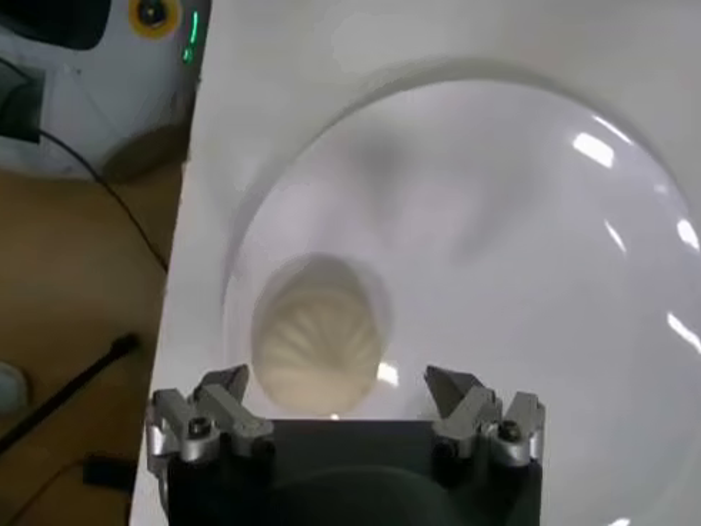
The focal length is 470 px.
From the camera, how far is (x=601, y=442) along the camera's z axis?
0.33m

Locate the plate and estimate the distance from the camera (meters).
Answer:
(526,243), 0.317 meters

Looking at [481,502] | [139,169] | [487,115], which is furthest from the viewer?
[139,169]

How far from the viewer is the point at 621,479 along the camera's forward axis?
32.6 cm

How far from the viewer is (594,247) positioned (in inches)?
12.61

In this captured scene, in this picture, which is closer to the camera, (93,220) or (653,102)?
(653,102)

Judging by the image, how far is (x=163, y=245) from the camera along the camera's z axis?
3.466 feet

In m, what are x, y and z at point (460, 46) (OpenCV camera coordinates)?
(0.071, -0.142, 0.317)

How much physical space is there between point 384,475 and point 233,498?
4.4cm

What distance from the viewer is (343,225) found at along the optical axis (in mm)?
299

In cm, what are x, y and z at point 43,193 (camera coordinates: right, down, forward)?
(-68.9, -15.5, 101.0)

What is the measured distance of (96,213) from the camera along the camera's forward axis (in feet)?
3.36

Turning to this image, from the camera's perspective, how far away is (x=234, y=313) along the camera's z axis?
28.3cm

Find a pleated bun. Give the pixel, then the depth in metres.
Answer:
(317, 346), 0.272 metres

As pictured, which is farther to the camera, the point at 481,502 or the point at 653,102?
the point at 653,102

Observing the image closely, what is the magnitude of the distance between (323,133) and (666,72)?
233 millimetres

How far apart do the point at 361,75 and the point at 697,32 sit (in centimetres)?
22.6

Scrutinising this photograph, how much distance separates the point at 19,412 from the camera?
103.5cm

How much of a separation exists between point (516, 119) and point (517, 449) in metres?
0.21
